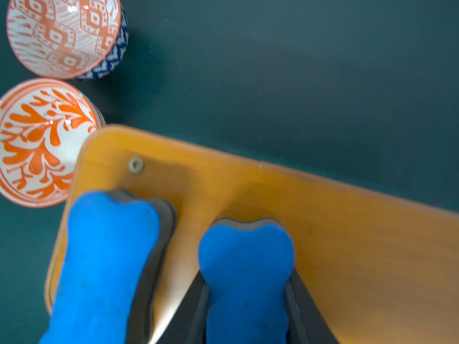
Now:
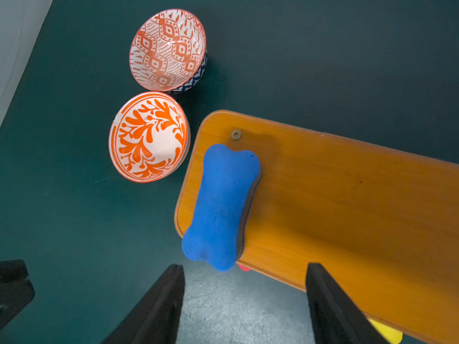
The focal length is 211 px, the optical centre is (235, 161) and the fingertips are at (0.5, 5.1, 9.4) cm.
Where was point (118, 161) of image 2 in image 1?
[1, 177]
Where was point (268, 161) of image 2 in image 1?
[184, 203]
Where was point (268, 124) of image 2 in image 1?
[185, 148]
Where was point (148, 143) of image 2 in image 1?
[54, 147]
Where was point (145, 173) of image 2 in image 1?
[47, 190]
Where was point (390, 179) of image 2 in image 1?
[346, 226]
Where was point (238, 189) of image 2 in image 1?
[126, 267]
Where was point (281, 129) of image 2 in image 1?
[203, 155]
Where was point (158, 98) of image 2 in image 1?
[56, 87]
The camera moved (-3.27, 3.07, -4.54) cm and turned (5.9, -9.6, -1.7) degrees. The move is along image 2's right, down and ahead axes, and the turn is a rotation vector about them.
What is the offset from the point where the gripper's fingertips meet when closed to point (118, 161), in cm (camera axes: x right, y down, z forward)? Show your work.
Same point in image 1: (1, 177)
Lens distortion: small
Corrected for the turn = (1, 177) rotated by (-5.9, 9.6, 1.7) degrees = (66, 190)
Shift in x = 66 - 118 = -52 px
Pixels from centre = 66 - 235 = -169 px
Depth = (focal length * move right - pixels from centre * move ahead) / shift = (211 * (-3.27) - (-169) * (-4.54)) / (-52) = (-689.97 - 767.26) / (-52) = -1457.23 / (-52) = 28.0 cm
Right of the camera = (x - centre x) * depth / focal length = (118 - 235) * 28.0 / 211 = -15.5 cm
Down from the camera = (y - centre y) * depth / focal length = (161 - 161) * 28.0 / 211 = 0.0 cm
From the fingertips = (right, down, depth) - fingertips = (-15.5, 0.0, 28.0) - (0.5, 5.1, 9.4) = (-16.0, -5.1, 18.6) cm
Would the fingertips close on that exact spot? no
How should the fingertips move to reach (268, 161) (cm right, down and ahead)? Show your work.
Same point in image 1: (184, 203)
Lens distortion: small
Corrected for the turn = (184, 203) rotated by (-5.9, 9.6, 1.7) degrees = (218, 224)
Shift in y = 224 - 161 = 63 px
Pixels from centre = 224 - 161 = 63 px
Depth = (focal length * move down - pixels from centre * move ahead) / shift = (211 * 3.07 - 63 * (-4.54)) / 63 = (647.77 - (-286.02)) / 63 = 933.79 / 63 = 14.8 cm
Right of the camera = (x - centre x) * depth / focal length = (268 - 235) * 14.8 / 211 = 2.3 cm
Down from the camera = (y - centre y) * depth / focal length = (161 - 161) * 14.8 / 211 = 0.0 cm
From the fingertips = (right, down, depth) - fingertips = (2.3, 0.0, 14.8) - (0.5, 5.1, 9.4) = (1.8, -5.1, 5.4) cm
Would the fingertips close on that exact spot? no
